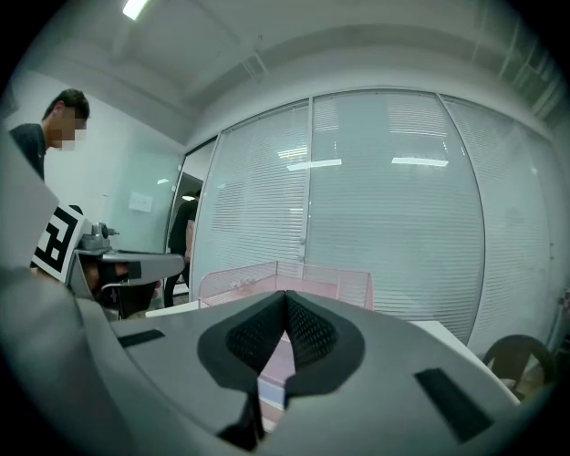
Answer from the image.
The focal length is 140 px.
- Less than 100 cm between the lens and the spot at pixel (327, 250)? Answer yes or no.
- yes
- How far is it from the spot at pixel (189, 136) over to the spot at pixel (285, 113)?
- approx. 188.7 cm
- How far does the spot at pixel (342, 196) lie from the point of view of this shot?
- approx. 70.8 cm
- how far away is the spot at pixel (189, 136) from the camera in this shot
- approx. 178.0 cm
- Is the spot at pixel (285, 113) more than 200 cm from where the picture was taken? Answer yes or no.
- no
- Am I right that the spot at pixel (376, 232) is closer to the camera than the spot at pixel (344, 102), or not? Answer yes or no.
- yes
